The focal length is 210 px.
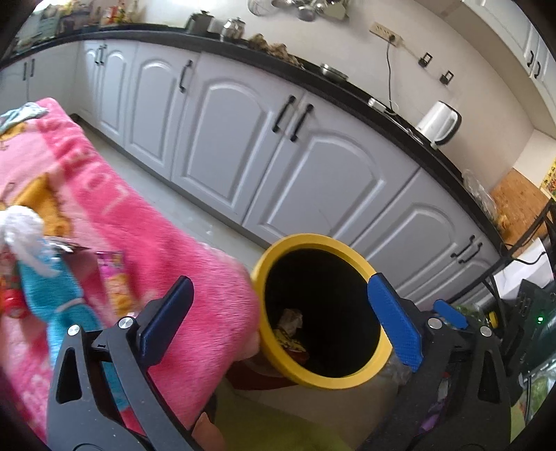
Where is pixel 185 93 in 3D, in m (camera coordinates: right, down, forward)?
(-0.333, -0.462, 0.622)

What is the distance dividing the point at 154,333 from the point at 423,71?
4.163 ft

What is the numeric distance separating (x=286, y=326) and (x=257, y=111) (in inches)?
23.79

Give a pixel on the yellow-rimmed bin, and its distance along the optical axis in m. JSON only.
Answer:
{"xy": [323, 312], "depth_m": 0.457}

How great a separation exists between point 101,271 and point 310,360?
1.566ft

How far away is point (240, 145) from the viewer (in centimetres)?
68.1

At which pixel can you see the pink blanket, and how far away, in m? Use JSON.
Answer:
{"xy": [146, 243], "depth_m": 0.191}

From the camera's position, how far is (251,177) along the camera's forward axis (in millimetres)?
740

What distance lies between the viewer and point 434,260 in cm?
64.9

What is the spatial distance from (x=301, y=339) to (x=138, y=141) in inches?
42.22

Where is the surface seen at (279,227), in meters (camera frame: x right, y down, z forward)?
(0.006, 0.024, 0.823)

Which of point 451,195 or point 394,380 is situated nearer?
point 451,195

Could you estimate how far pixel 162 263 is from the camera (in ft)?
0.602

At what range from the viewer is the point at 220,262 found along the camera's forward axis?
0.220m

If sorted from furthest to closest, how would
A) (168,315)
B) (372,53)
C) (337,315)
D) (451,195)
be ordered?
(372,53) > (451,195) > (337,315) > (168,315)

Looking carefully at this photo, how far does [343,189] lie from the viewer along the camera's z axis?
0.644 metres

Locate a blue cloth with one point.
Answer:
[56,288]

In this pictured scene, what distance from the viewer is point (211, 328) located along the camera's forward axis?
0.543 ft

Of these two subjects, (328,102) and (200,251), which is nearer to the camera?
(200,251)

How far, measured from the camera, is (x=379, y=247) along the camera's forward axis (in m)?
0.712
